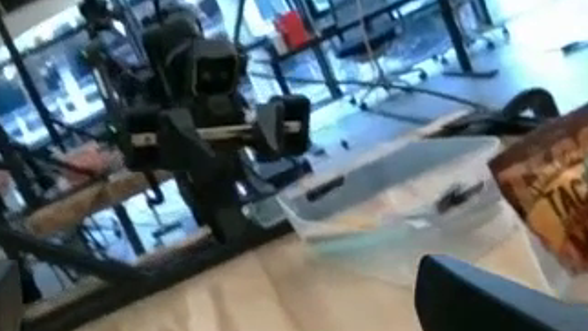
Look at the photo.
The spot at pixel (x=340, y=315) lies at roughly 53.9 cm from the camera.
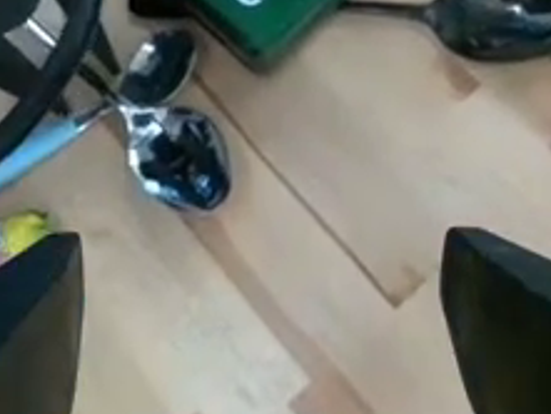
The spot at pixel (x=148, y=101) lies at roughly 35.6 cm from the camera.
